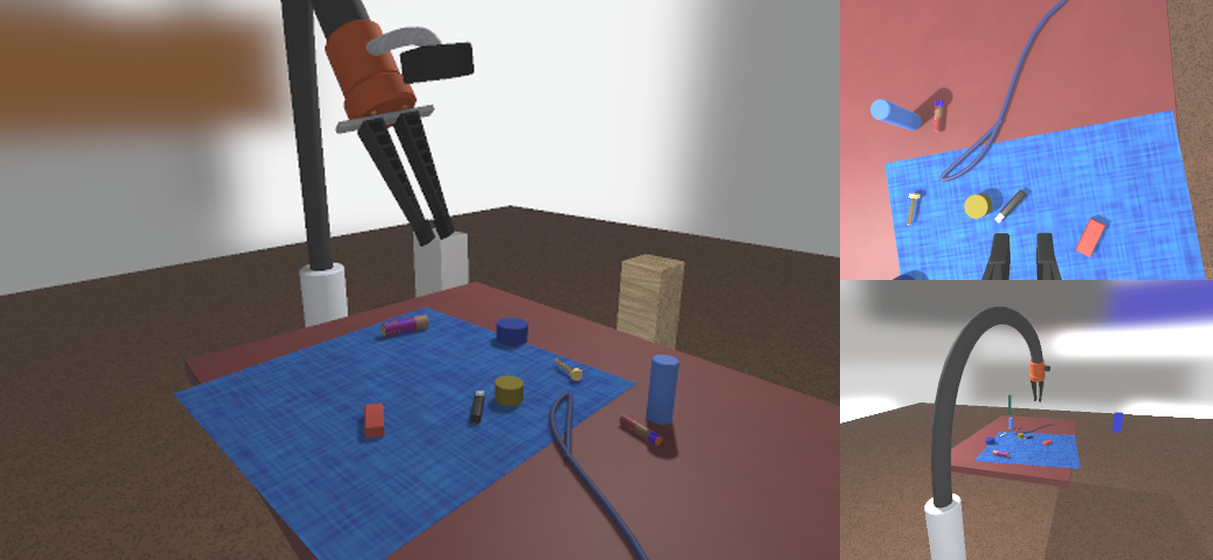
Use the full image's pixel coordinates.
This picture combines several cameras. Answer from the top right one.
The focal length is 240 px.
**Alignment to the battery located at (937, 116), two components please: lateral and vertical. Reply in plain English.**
12.3 cm to the left and 0.5 cm up.

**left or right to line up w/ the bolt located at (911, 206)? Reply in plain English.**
The bolt located at (911, 206)? left.

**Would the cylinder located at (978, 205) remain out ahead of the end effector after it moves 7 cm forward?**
yes

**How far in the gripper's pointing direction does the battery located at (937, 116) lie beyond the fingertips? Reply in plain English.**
Looks like 24.0 cm.

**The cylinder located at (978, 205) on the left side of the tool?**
yes

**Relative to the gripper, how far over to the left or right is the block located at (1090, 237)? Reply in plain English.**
From here, 8.1 cm to the right.

